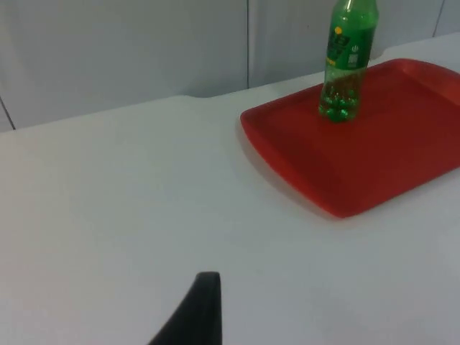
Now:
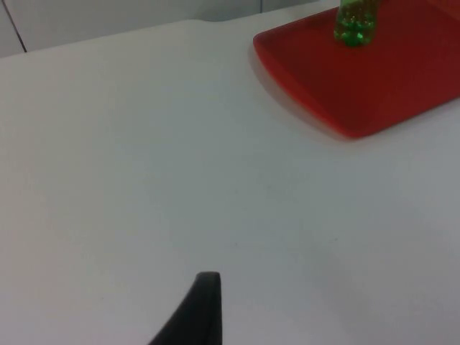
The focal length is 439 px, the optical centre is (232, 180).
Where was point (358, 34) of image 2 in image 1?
[342, 110]
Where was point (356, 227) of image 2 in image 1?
[348, 319]
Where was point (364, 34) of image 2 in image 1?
[348, 111]
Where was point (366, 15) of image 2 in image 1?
[349, 92]
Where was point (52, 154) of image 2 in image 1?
[34, 239]
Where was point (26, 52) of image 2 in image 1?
[14, 129]
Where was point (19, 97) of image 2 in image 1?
[3, 177]
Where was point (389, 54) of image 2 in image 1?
[373, 131]
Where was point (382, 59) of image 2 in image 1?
[367, 136]
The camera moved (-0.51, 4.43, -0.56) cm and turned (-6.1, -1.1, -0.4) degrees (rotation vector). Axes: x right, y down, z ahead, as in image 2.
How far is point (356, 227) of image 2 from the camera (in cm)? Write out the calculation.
In image 1: (348, 319)
Lens distortion: small
Corrected for the turn = (348, 319) rotated by (6.1, 1.1, 0.4) degrees = (353, 270)
Disparity in y = 270 - 227 = 43 px
Pixels from centre = 270 - 180 = 90 px
Depth = (focal length · move down - pixels from centre · move ahead) / disparity = (439 · 4.43 - 90 · (-0.56)) / 43 = (1944.77 - (-50.4)) / 43 = 1995.17 / 43 = 46.4 cm
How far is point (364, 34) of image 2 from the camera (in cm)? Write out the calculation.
In image 1: (348, 111)
Lens distortion: small
Corrected for the turn = (348, 111) rotated by (6.1, 1.1, 0.4) degrees = (360, 62)
Disparity in y = 62 - 34 = 28 px
Pixels from centre = 62 - 180 = -118 px
Depth = (focal length · move down - pixels from centre · move ahead) / disparity = (439 · 4.43 - (-118) · (-0.56)) / 28 = (1944.77 - 66.08) / 28 = 1878.69 / 28 = 67.1 cm
